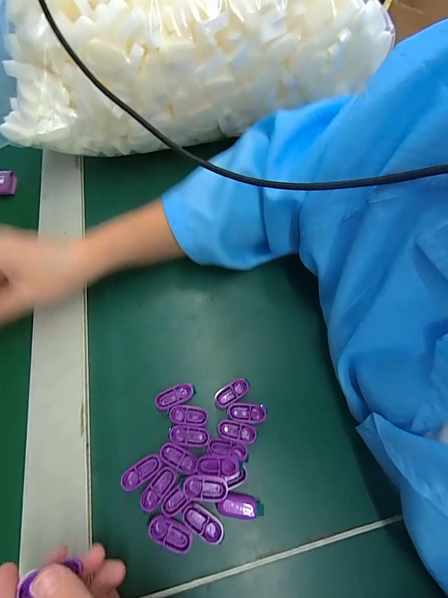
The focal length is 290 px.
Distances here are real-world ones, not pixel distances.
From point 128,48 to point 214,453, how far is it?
0.372 m

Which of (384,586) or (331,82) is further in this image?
(331,82)

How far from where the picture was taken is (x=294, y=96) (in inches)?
13.11

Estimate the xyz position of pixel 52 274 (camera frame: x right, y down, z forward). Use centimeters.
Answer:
(-15.4, -2.2, 26.2)

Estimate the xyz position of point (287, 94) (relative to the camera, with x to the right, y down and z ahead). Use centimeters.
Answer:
(7.3, -23.2, 33.1)

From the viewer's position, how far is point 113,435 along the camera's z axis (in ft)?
0.852

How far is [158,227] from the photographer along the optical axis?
0.290 meters

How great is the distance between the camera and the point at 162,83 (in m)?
0.297

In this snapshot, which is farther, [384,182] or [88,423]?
[88,423]

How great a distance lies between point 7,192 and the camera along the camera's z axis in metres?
0.374

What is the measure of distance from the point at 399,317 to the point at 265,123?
22.9cm

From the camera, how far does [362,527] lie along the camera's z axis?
0.778 feet

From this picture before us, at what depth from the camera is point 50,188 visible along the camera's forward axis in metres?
0.369

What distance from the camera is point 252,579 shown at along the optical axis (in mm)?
217

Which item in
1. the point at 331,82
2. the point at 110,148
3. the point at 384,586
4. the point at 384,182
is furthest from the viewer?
the point at 110,148

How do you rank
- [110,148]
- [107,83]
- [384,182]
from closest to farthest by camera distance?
[384,182]
[107,83]
[110,148]

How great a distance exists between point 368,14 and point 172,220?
10.82 inches

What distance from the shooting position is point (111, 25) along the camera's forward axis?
10.32 inches

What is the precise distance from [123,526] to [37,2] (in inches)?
17.79

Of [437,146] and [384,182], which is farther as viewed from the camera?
[384,182]

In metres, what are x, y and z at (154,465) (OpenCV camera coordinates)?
(-0.058, 0.137, 0.240)

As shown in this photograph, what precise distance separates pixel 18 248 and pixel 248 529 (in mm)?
303

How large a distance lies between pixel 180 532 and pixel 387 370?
20.3 centimetres
